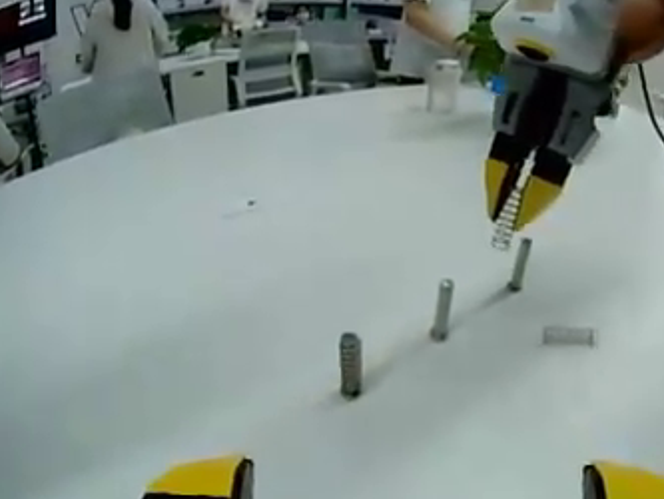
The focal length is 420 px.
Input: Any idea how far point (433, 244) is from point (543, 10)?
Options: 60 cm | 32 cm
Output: 32 cm
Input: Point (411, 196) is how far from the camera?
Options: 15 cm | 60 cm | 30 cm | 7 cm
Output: 60 cm
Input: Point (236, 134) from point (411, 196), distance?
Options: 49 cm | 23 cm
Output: 49 cm
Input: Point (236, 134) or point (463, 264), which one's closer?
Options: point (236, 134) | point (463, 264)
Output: point (463, 264)
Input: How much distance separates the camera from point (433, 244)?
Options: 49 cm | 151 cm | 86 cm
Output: 49 cm
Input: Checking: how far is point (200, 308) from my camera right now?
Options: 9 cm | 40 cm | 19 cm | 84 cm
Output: 40 cm
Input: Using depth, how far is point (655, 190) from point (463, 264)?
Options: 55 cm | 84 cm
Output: 55 cm
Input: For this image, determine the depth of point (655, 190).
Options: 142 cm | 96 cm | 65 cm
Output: 65 cm
